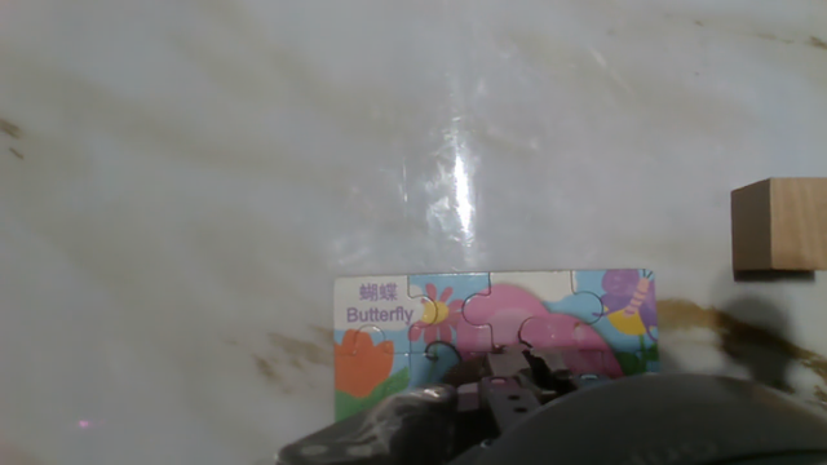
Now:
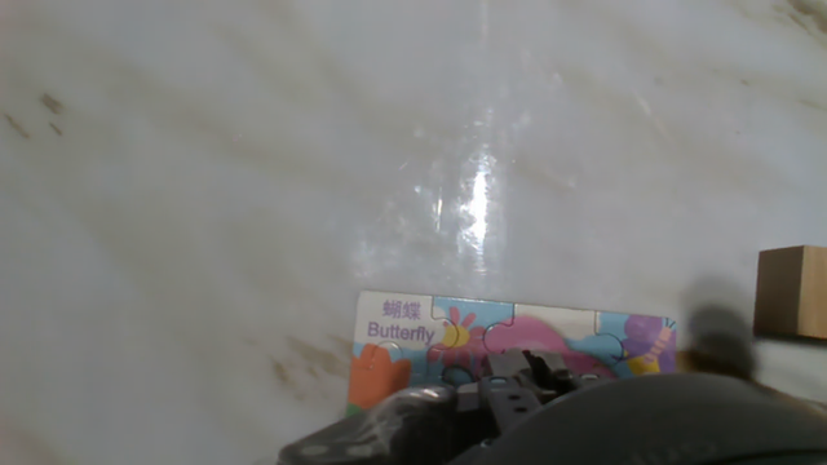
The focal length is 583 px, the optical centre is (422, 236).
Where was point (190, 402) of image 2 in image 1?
[179, 407]
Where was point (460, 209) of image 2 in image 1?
[426, 185]
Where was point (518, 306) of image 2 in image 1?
[494, 275]
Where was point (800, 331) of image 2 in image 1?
[775, 265]
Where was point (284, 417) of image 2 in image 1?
[274, 412]
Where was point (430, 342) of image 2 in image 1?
[410, 321]
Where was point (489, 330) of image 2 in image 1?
[467, 301]
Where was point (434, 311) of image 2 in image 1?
[411, 290]
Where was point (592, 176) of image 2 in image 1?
[554, 136]
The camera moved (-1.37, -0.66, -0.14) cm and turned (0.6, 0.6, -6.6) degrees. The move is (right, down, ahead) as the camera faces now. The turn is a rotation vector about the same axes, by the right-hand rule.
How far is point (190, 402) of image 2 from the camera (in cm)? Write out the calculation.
Match in image 1: (179, 407)
Lens distortion: small
With the camera's turn undone = (179, 407) rotated by (-0.6, -0.6, 6.6) degrees = (153, 385)
Parallax in x = 153 − 190 = -37 px
Pixels from centre = 153 − 422 = -269 px
Depth = (focal length × move right − pixels from centre × move ahead) ÷ parallax = (583 × (-1.37) − (-269) × (-0.14)) ÷ (-37) = (-798.71 − 37.66) ÷ (-37) = -836.37 ÷ (-37) = 22.6 cm
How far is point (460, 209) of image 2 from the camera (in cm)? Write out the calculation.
Match in image 1: (426, 185)
Lens distortion: small
With the camera's turn undone = (426, 185) rotated by (-0.6, -0.6, 6.6) degrees = (425, 192)
Parallax in x = 425 − 460 = -35 px
Pixels from centre = 425 − 422 = 3 px
Depth = (focal length × move right − pixels from centre × move ahead) ÷ parallax = (583 × (-1.37) − 3 × (-0.14)) ÷ (-35) = (-798.71 − (-0.42)) ÷ (-35) = -798.29 ÷ (-35) = 22.8 cm
